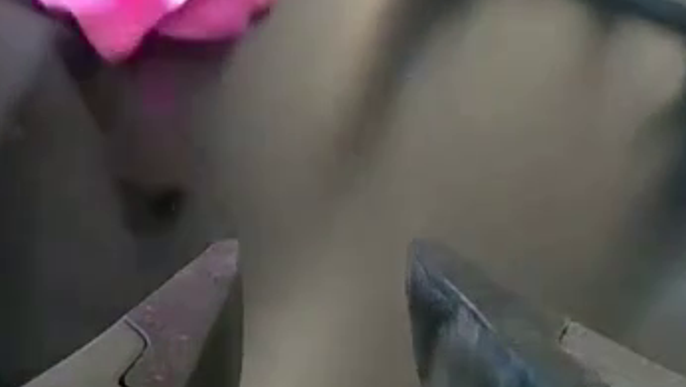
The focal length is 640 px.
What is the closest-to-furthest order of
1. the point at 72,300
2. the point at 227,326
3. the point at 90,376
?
1. the point at 90,376
2. the point at 227,326
3. the point at 72,300

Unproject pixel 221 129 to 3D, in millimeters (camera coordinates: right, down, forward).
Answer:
(-64, -33, 329)

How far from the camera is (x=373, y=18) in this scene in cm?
44.1

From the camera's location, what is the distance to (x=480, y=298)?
0.085m

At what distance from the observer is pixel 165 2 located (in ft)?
1.103

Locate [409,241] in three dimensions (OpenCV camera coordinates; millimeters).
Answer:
(32, 23, 324)

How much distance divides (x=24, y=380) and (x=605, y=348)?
0.181 metres

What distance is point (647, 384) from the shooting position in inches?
2.57

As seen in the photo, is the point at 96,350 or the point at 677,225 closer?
the point at 96,350

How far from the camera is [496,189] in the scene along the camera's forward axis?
1.211 ft

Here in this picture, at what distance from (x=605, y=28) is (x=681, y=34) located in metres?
0.085

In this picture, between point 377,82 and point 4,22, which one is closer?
point 4,22

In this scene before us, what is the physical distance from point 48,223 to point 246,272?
91mm

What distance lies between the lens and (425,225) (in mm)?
334

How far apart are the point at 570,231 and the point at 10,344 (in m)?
0.287

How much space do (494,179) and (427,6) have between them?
163 millimetres

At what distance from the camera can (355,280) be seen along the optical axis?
29.8 centimetres

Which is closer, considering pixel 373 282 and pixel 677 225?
pixel 373 282

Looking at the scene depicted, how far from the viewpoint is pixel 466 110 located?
0.408 m

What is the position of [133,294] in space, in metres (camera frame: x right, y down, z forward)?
(-0.073, 0.035, 0.220)

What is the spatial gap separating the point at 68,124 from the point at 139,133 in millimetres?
60

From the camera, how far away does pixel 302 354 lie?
0.265 m

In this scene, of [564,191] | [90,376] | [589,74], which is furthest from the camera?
[589,74]
